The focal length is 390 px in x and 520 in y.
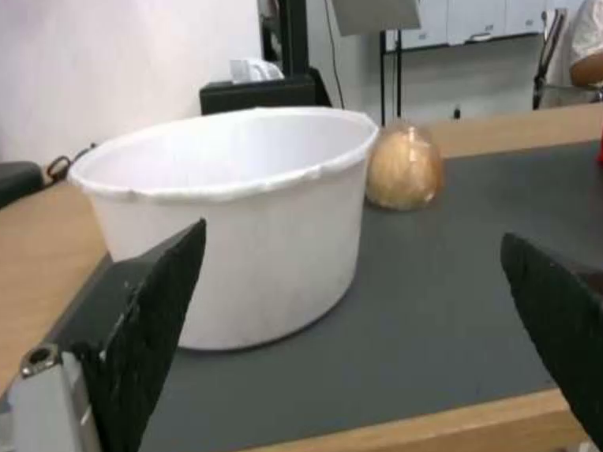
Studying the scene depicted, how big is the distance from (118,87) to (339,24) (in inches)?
61.64

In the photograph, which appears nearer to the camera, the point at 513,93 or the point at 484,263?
the point at 484,263

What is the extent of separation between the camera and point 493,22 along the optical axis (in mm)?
2948

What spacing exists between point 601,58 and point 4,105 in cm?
224.1

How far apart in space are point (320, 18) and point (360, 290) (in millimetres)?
2889

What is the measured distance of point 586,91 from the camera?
1.841 meters

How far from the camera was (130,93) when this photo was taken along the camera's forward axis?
799mm

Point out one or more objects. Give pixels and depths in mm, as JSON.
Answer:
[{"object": "bowl", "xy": [236, 219], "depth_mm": 233}, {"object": "knotted bag", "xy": [404, 175], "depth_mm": 427}]

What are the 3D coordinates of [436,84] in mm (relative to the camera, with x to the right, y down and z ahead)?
(1116, -882, 3151)

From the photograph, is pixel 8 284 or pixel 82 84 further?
pixel 82 84

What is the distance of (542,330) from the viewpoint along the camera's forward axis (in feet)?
0.338

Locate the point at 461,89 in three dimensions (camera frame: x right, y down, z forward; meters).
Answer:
(1.344, -0.860, 3.182)

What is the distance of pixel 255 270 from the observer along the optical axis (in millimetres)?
252

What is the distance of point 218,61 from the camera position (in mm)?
796

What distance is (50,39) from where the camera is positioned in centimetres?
76.6

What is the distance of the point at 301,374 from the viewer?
25.3cm

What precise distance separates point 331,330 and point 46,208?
49.5 centimetres

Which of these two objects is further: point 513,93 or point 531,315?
point 513,93
